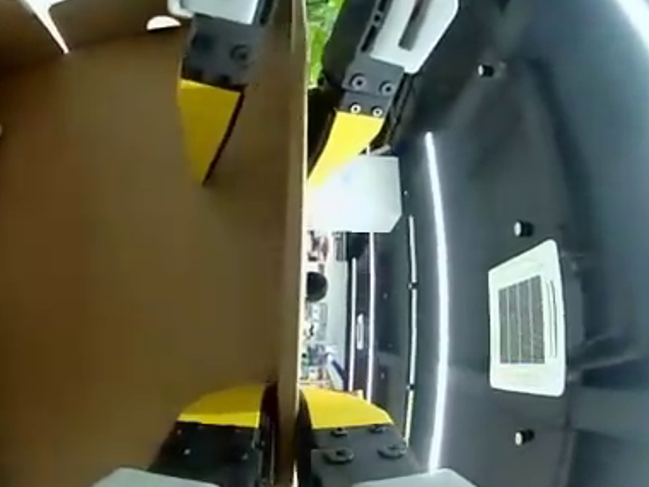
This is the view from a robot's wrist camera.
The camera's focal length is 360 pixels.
Can you tell how far pixel <101, 82> is from the camera? Roughly is fine. Write numbers in words.
sixteen centimetres
Looking at this photo, what's the depth of the square vent @ <528, 316>? Roughly is fine. Write numbers in words.
two hundred eighteen centimetres
Could you check which is nearer to the camera, pixel <538, 356> or pixel <152, 144>?
pixel <152, 144>
Is pixel <157, 190> at less than 7 centimetres from the camera?
no
